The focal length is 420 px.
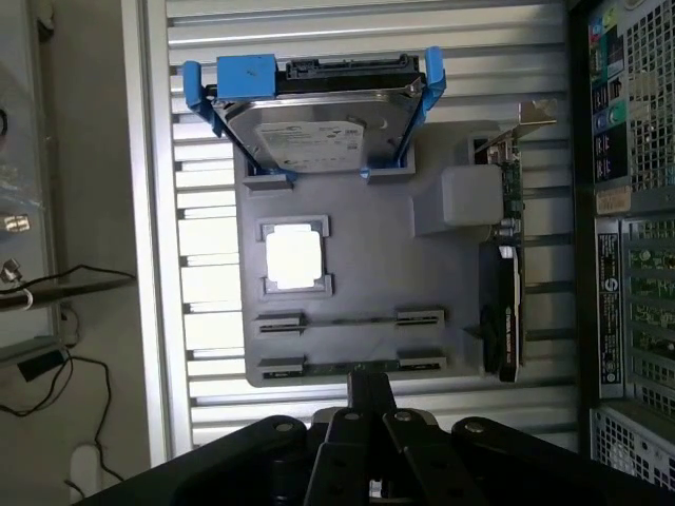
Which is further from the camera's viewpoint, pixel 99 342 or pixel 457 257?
pixel 99 342

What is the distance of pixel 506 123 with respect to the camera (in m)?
0.34

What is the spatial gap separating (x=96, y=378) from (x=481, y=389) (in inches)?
50.00

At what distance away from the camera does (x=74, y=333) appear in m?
1.23

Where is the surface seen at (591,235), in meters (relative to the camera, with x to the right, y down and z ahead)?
(0.199, -0.018, 0.323)

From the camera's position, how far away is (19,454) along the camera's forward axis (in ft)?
4.16

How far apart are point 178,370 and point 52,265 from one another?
39.71 inches

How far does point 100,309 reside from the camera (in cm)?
124.2

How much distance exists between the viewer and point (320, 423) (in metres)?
0.11

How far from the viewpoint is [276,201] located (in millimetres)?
336

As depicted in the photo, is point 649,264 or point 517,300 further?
point 649,264

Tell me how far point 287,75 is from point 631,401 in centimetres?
33.8

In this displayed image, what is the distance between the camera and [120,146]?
3.933 feet

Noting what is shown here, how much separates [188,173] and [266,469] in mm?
301

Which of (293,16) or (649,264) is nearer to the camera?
(649,264)

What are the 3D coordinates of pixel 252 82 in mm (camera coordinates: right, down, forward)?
(-37, -77, 182)

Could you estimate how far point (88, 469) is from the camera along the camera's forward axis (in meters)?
1.25

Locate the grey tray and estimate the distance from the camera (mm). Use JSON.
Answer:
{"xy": [369, 248], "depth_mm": 334}
